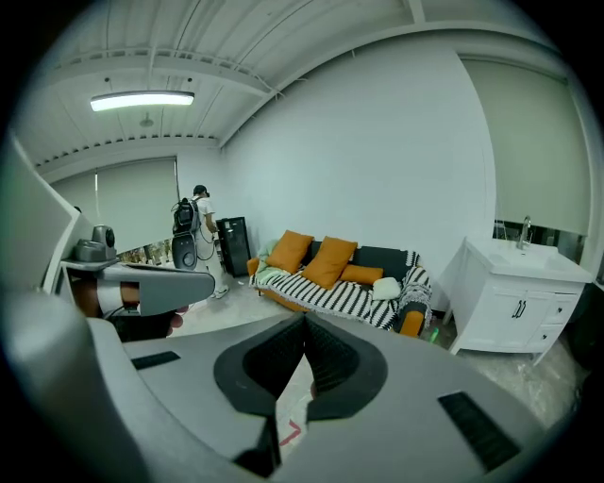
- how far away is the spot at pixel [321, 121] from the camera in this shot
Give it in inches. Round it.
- about 50 inches
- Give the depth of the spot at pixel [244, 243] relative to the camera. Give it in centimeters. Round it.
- about 239 centimeters
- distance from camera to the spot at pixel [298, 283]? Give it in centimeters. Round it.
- about 134 centimeters
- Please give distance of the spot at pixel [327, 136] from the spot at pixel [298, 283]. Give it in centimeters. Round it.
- about 154 centimeters
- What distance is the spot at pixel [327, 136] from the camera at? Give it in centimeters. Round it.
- about 129 centimeters
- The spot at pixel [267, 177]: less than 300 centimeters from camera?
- yes
